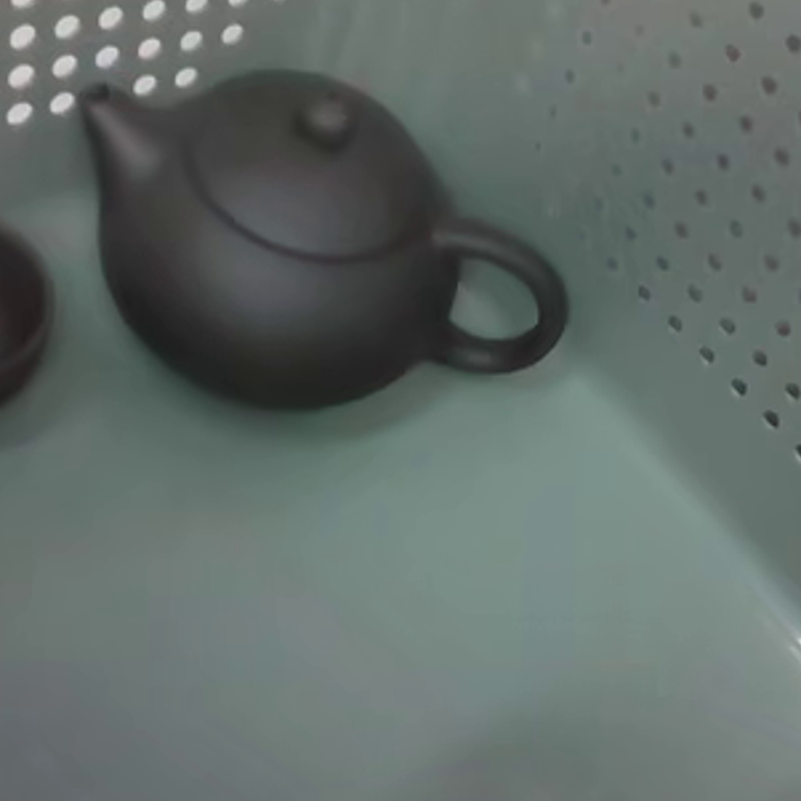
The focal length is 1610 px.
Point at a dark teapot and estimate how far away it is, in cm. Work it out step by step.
Location: (286, 248)
Edges: (311, 75), (347, 401)
Apparent span = sqrt((347 - 311)**2 + (401 - 75)**2) = 328 px
True span ~ 6.8 cm
Distance = focal length * true span / apparent span = 1610 * 6.8 / 328 = 33.4 cm
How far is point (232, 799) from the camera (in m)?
0.303
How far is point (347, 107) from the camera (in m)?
0.328
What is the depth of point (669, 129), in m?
0.327
